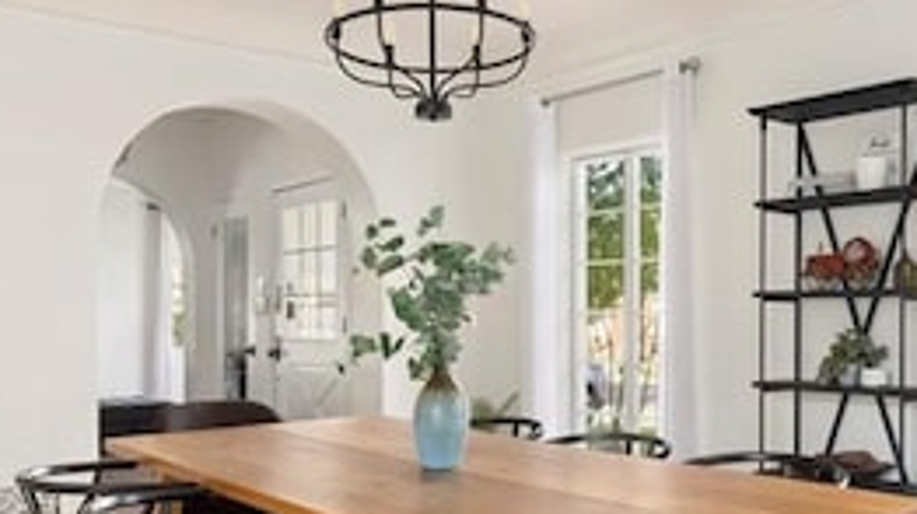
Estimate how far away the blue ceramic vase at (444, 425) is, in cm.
283.4
